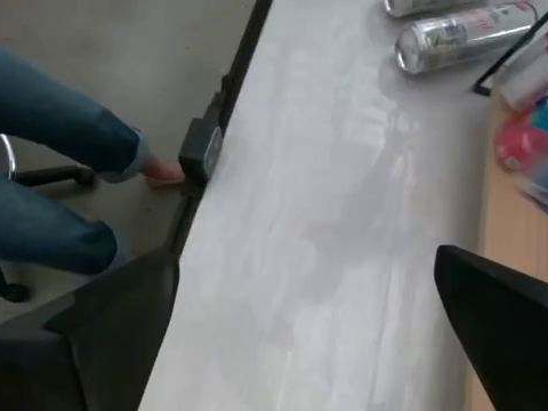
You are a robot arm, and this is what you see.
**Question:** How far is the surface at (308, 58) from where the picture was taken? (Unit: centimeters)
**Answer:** 44.3 cm

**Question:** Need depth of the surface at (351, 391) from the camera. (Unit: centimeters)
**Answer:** 34.1 cm

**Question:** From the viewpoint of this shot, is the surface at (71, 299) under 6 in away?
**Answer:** yes

